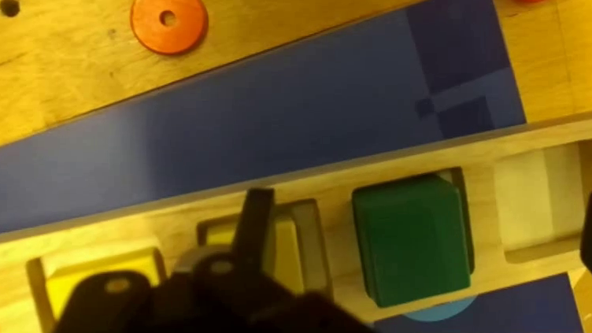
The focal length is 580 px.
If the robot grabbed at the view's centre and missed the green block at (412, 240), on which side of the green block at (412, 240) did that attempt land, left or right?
left
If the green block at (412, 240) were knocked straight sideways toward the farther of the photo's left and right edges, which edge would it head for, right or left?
left
